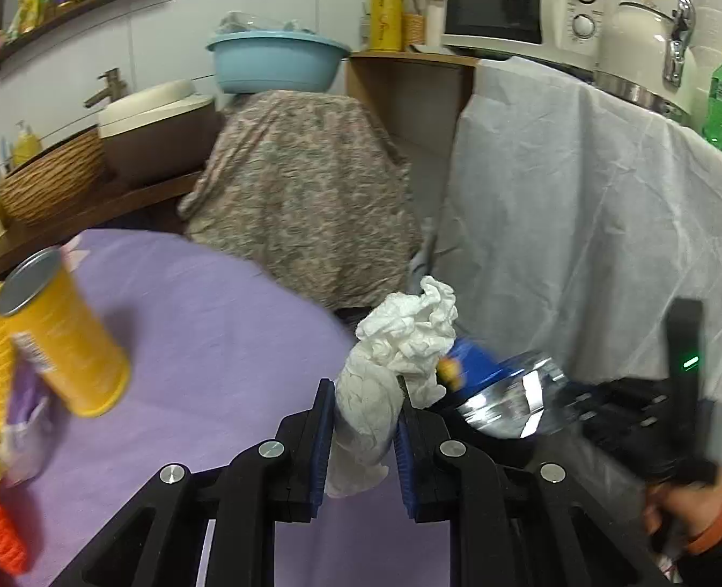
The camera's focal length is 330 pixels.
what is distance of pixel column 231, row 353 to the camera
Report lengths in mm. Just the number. 220
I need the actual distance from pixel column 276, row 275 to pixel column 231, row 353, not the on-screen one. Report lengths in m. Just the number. 0.573
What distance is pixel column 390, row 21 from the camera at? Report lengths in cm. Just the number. 69.1
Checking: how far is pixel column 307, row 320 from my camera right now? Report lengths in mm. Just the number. 251
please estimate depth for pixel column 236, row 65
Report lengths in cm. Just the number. 54.7
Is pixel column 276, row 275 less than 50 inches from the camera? yes
